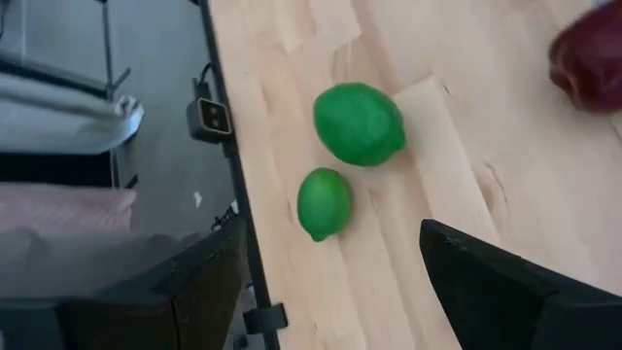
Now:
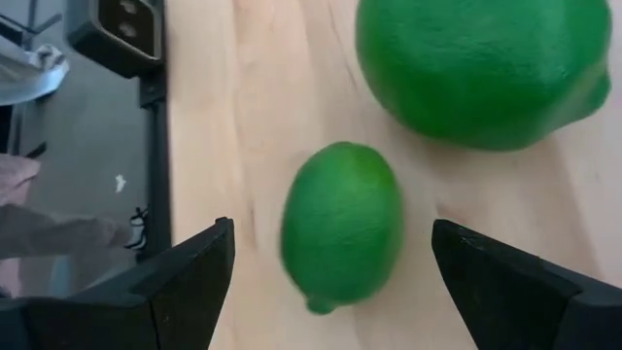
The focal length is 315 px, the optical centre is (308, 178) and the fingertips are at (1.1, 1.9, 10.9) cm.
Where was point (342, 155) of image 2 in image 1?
[316, 175]
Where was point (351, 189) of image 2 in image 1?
[319, 190]
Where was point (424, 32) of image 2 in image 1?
[334, 124]
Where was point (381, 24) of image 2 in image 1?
[320, 121]
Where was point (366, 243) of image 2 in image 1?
[328, 211]
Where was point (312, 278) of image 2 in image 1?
[310, 226]
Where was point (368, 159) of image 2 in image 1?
[326, 177]
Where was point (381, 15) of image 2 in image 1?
[320, 117]
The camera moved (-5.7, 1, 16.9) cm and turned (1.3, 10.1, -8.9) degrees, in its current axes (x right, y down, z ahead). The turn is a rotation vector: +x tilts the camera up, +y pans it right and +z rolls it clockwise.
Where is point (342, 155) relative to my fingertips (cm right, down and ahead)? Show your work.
Same point in image 1: (316, 175)
Lens distortion: small
Without the rotation = (316, 175) rotated by (-1.3, -10.1, 8.9) degrees = (260, 179)
Shift in x = 260 - 342 = -82 px
Pixels from centre = 260 - 308 = -48 px
Depth = (focal length × move right - pixels from centre × move ahead) / shift = (315 × (-5.7) - (-48) × 16.9) / (-82) = (-1795.5 - (-811.2)) / (-82) = -984.3 / (-82) = 12.0 cm
Right of the camera = (x - centre x) × depth / focal length = (342 - 308) × 12.0 / 315 = 1.3 cm
Down from the camera = (y - centre y) × depth / focal length = (155 - 178) × 12.0 / 315 = -0.9 cm
From the fingertips = (right, down, depth) - fingertips = (1.3, -0.9, 12.0) - (1.1, 1.9, 10.9) = (0.2, -2.8, 1.1) cm
Is that point where the fingertips would close? no
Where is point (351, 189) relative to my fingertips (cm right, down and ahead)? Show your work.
Same point in image 1: (319, 190)
Lens distortion: small
Without the rotation = (319, 190) rotated by (-1.3, -10.1, 8.9) degrees = (261, 195)
Shift in x = 261 - 351 = -90 px
Pixels from centre = 261 - 308 = -47 px
Depth = (focal length × move right - pixels from centre × move ahead) / shift = (315 × (-5.7) - (-47) × 16.9) / (-90) = (-1795.5 - (-794.3)) / (-90) = -1001.2 / (-90) = 11.1 cm
Right of the camera = (x - centre x) × depth / focal length = (351 - 308) × 11.1 / 315 = 1.5 cm
Down from the camera = (y - centre y) × depth / focal length = (189 - 178) × 11.1 / 315 = 0.4 cm
From the fingertips = (right, down, depth) - fingertips = (1.5, 0.4, 11.1) - (1.1, 1.9, 10.9) = (0.4, -1.5, 0.2) cm
Is that point where the fingertips would close? maybe
